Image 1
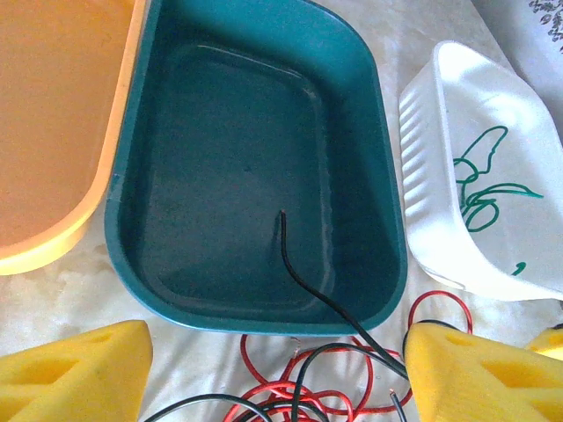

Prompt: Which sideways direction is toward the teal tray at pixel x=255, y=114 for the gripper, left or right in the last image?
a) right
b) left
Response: b) left

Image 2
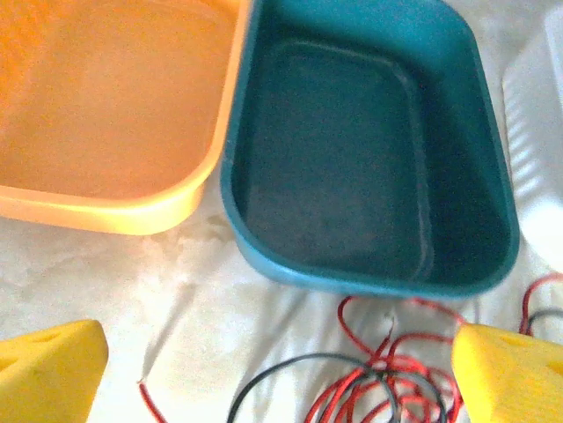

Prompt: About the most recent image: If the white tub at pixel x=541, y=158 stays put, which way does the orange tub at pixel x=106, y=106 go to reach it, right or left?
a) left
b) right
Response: b) right

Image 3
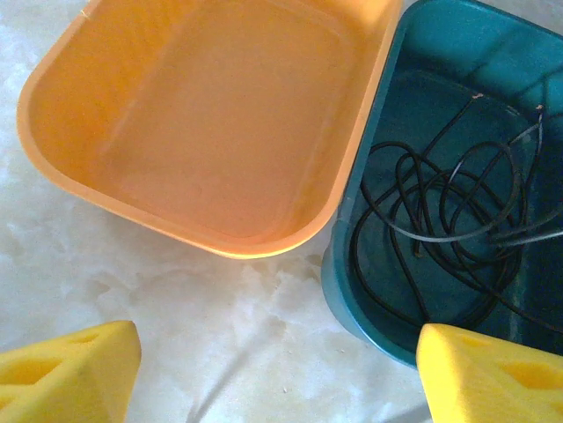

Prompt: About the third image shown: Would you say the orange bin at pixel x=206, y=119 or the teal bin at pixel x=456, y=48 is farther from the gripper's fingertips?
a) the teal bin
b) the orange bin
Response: a) the teal bin

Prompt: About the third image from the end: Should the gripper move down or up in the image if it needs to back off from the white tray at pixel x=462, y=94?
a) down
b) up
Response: a) down

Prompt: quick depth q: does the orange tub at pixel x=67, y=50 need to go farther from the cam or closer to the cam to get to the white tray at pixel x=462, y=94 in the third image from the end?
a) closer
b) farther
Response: b) farther

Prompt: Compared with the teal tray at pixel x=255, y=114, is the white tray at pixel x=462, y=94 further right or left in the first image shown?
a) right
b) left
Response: a) right

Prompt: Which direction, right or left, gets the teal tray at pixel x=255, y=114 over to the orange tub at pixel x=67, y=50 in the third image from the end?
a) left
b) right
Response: a) left

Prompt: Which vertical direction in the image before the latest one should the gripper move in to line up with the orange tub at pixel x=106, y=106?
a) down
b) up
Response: b) up

